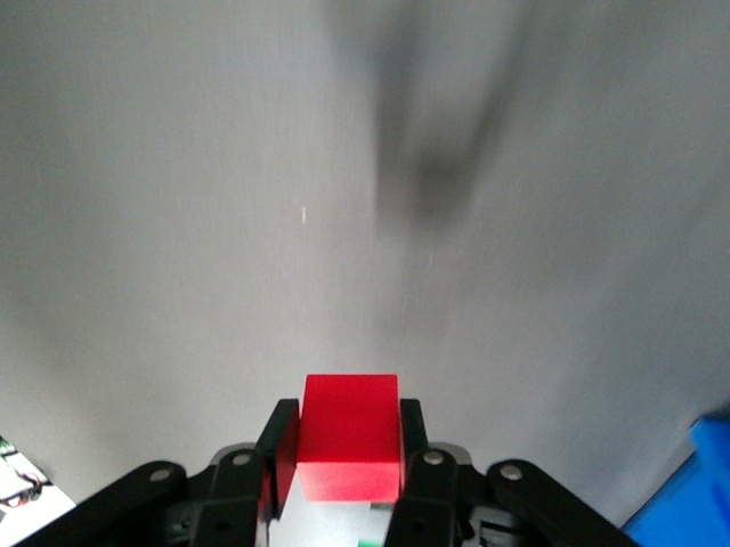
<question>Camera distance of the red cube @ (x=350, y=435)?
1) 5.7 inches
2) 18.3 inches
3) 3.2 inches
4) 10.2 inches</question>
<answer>1</answer>
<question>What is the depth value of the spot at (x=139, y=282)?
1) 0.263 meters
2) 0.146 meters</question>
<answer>1</answer>
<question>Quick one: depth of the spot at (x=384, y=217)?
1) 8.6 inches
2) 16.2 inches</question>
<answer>1</answer>
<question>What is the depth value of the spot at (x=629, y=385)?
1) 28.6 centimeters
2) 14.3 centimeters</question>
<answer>1</answer>
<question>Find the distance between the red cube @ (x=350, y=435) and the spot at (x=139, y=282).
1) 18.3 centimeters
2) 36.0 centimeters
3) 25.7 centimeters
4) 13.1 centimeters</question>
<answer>1</answer>
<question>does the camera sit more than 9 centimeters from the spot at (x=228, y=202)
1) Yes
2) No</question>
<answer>1</answer>
